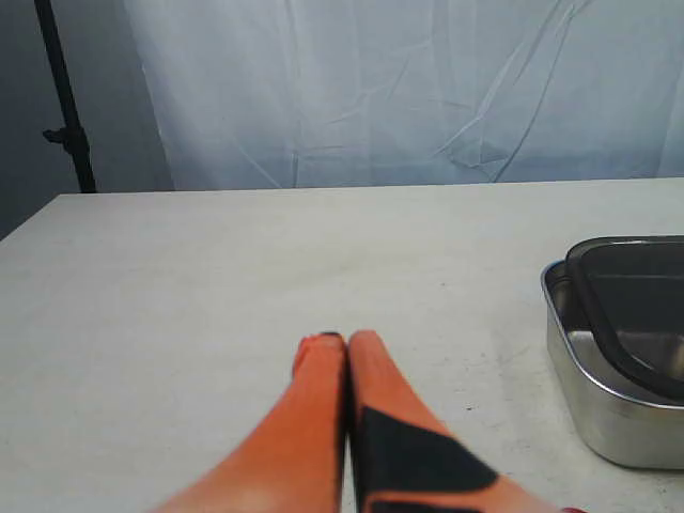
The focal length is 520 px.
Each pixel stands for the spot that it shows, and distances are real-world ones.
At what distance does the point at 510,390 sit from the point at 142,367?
0.271 m

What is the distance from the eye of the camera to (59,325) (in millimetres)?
455

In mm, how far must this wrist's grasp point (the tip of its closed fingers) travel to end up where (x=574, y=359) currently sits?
242

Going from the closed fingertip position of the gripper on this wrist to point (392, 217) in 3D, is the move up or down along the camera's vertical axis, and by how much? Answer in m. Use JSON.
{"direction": "up", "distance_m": 0.050}

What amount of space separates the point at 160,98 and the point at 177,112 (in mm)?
28

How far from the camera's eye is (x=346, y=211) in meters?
0.628

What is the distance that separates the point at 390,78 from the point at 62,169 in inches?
20.20

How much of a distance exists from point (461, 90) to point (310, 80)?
7.75 inches

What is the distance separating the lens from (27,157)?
80.9 centimetres

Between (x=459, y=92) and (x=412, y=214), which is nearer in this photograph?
(x=412, y=214)

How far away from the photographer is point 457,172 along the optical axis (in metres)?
0.743

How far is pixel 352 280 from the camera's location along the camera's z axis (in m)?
0.495

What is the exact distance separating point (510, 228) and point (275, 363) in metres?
0.310

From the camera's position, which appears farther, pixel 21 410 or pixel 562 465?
pixel 21 410

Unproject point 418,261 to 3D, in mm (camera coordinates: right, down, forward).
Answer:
(77, 28, 520)

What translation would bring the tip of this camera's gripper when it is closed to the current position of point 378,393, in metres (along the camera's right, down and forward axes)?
(0.005, -0.005, -0.032)

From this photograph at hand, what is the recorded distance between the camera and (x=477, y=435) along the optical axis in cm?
33.6

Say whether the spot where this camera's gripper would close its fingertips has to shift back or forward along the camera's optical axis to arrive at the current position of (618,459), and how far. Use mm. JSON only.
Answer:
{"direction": "forward", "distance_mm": 192}

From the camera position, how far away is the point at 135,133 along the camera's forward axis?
74.5cm

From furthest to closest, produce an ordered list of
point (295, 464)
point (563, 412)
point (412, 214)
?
point (412, 214) → point (563, 412) → point (295, 464)

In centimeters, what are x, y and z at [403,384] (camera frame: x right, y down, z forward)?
(1.1, 2.6, 9.2)

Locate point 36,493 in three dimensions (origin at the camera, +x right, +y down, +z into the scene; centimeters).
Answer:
(-17.9, 15.4, 31.3)

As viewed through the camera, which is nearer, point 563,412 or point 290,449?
point 290,449

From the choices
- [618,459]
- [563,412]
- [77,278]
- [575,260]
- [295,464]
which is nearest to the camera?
[295,464]

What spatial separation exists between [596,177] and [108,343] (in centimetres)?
64.3

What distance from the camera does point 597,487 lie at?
0.302 metres

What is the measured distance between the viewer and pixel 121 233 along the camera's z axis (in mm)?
601
